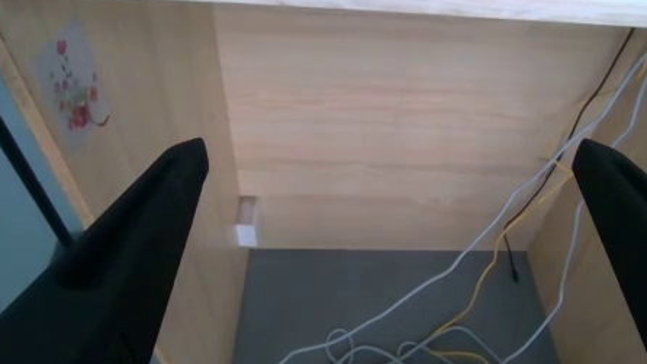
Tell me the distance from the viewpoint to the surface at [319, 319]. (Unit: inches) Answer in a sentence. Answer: The depth of the surface at [319, 319] is 42.7 inches.
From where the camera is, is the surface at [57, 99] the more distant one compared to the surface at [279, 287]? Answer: no
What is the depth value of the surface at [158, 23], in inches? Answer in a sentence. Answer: The estimated depth of the surface at [158, 23] from the camera is 20.4 inches.
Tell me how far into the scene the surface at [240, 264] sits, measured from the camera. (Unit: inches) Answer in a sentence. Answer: From the look of it, the surface at [240, 264] is 41.7 inches from the camera.
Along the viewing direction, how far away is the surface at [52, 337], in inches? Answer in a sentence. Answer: The distance between the camera and the surface at [52, 337] comes out to 3.0 inches.
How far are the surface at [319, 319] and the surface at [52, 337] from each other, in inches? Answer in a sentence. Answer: Taking depth into account, the surface at [319, 319] and the surface at [52, 337] are 41.3 inches apart.
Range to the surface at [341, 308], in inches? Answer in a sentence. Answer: The range from the camera to the surface at [341, 308] is 43.4 inches.
